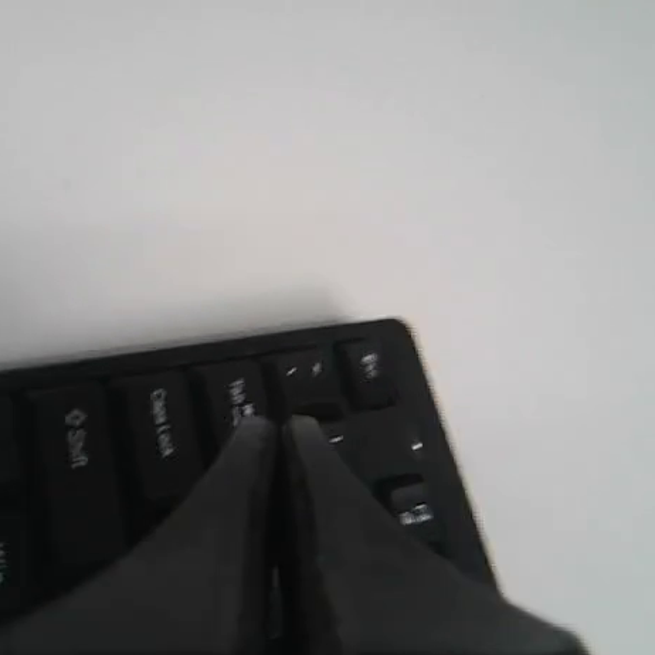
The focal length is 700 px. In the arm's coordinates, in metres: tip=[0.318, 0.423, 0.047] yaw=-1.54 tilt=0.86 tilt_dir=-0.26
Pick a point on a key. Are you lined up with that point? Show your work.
Key: pixel (75, 458)
Spot straight below the gripper: (192, 549)
Gap right in the image ≈ -0.032 m
Gap up in the image ≈ 0.014 m
Image right, in the arm's axes = (cos(yaw), sin(yaw)) = (cos(-1.54), sin(-1.54)) = (0.031, -1.000)
Image up, in the arm's axes = (-sin(yaw), cos(yaw)) = (1.000, 0.031)
Move = gap right × image right + gap up × image up = -0.032 × (0.031, -1.000) + 0.014 × (1.000, 0.031) = (0.013, 0.032) m
Target = tip + move = (0.318, 0.423) + (0.013, 0.032) = (0.331, 0.455) m
Length of the move = √(0.013² + 0.032²) = 0.035 m
Lined up (within 0.02 m)? 0.035 ≥ 0.02, so no
